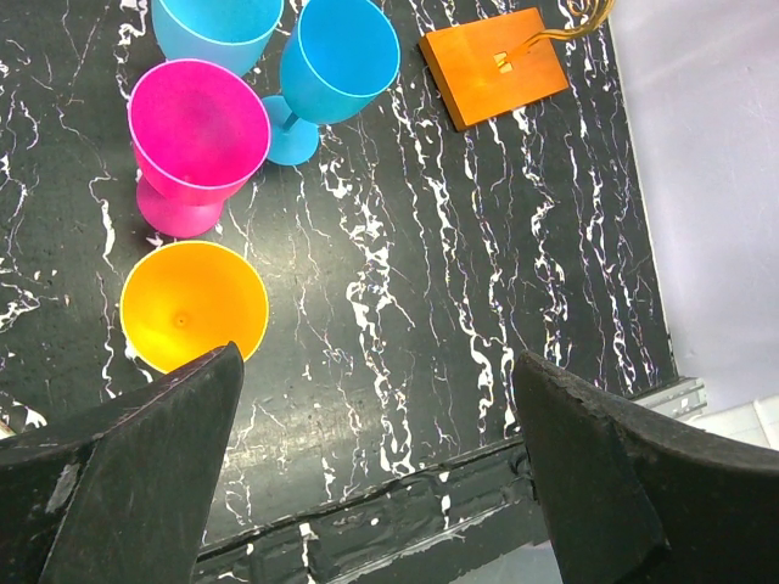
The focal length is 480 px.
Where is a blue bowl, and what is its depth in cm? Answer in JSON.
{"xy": [190, 37], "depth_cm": 29.9}
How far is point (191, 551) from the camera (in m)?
0.111
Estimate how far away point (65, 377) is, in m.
0.384
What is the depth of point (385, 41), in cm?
37.3
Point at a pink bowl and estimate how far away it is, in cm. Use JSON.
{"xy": [199, 122], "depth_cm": 34.9}
